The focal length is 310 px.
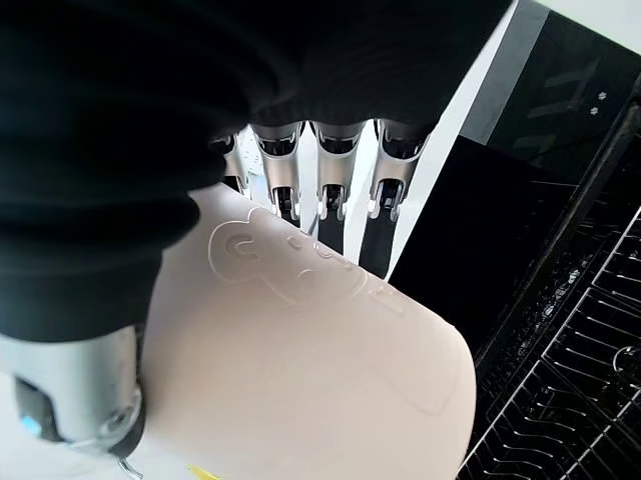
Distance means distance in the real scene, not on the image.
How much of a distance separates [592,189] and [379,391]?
255 mm

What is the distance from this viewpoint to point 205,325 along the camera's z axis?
8.2cm

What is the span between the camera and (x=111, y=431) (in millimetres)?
70

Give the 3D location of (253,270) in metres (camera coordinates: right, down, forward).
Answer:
(-0.015, 0.004, 0.090)

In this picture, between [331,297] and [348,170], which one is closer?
[331,297]

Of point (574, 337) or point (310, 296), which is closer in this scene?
point (310, 296)

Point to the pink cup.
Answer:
(322, 370)

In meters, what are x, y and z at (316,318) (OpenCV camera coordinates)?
(0.003, 0.018, 0.088)

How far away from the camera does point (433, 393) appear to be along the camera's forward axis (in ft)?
0.291

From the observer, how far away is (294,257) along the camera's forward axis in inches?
3.78

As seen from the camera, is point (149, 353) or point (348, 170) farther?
point (348, 170)

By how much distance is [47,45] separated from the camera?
0.037 metres

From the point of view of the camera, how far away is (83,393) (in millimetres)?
62

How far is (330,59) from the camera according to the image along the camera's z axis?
0.206ft

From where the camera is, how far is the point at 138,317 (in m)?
0.066

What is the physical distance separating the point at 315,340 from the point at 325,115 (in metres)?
0.059
